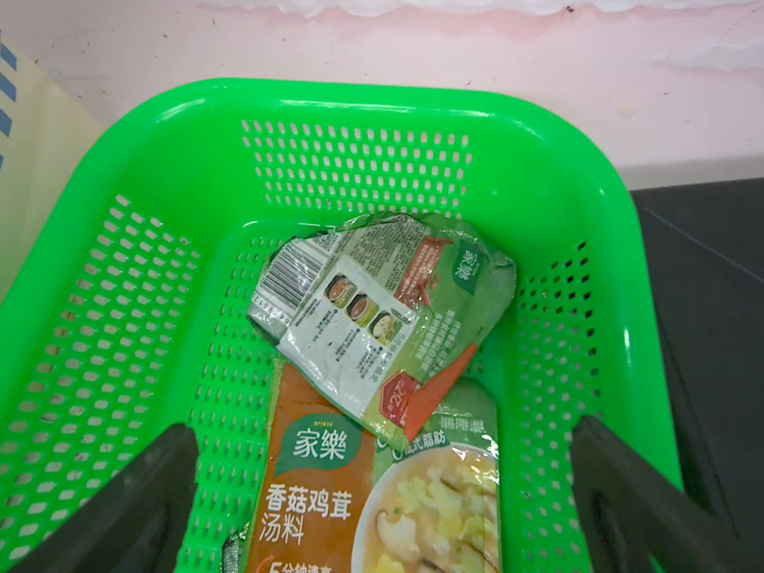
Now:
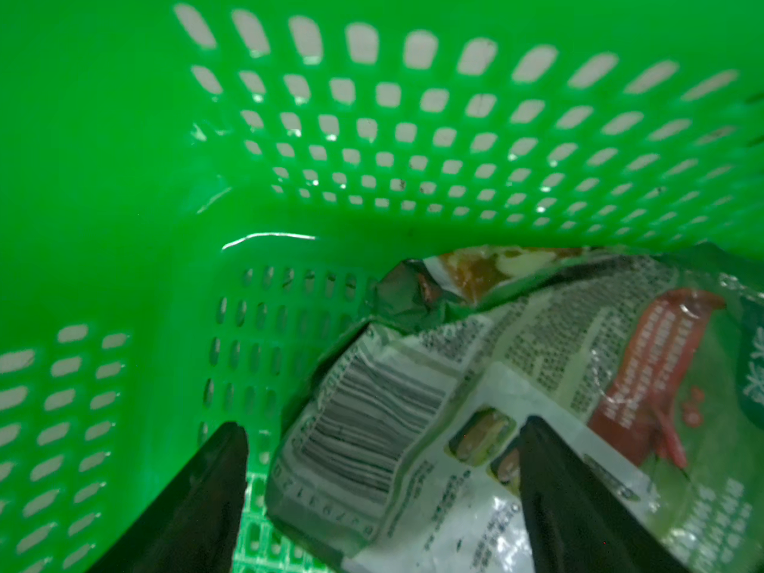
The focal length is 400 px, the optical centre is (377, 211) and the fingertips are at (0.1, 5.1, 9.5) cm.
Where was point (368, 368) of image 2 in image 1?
[291, 249]
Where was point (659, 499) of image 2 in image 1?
[418, 319]
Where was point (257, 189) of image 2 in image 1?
[260, 197]
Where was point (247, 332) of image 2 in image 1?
[248, 265]
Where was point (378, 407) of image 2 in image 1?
[294, 267]
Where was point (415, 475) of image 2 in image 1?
[311, 305]
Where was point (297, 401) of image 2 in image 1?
[264, 270]
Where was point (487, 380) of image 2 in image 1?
[340, 261]
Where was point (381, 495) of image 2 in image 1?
[293, 306]
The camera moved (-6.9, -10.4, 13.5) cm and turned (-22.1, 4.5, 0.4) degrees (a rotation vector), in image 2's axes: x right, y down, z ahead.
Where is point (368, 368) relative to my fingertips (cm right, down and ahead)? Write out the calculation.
Same point in image 1: (291, 249)
Lens distortion: small
Without the rotation = (291, 249) rotated by (22.1, -4.5, -0.4) degrees = (253, 91)
Shift in y = 91 - 368 = -277 px
Pixels from centre = 91 - 211 = -120 px
Depth = (focal length × move down - pixels from centre × move ahead) / shift = (400 × (-10.4) - (-120) × 13.5) / (-277) = (-4160 - (-1620)) / (-277) = -2540 / (-277) = 9.2 cm
Right of the camera ≈ -0.2 cm
Down from the camera ≈ 3.4 cm
Offset = (right, down, depth) - fingertips = (-0.2, 3.4, 9.2) - (0.1, 5.1, 9.5) = (-0.3, -1.7, -0.3) cm
Between the fingers? maybe
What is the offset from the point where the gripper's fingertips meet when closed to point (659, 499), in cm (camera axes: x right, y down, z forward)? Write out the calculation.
Same point in image 1: (418, 319)
Lens distortion: small
Without the rotation = (418, 319) rotated by (22.1, -4.5, -0.4) degrees = (386, 162)
Shift in y = 162 - 499 = -337 px
Pixels from centre = 162 - 211 = -49 px
Depth = (focal length × move down - pixels from centre × move ahead) / shift = (400 × (-10.4) - (-49) × 13.5) / (-337) = (-4160 - (-661.5)) / (-337) = -3498.5 / (-337) = 10.4 cm
Right of the camera ≈ 7.3 cm
Down from the camera ≈ 7.0 cm
Offset = (right, down, depth) - fingertips = (7.3, 7.0, 10.4) - (0.1, 5.1, 9.5) = (7.2, 1.9, 0.9) cm
Between the fingers? no
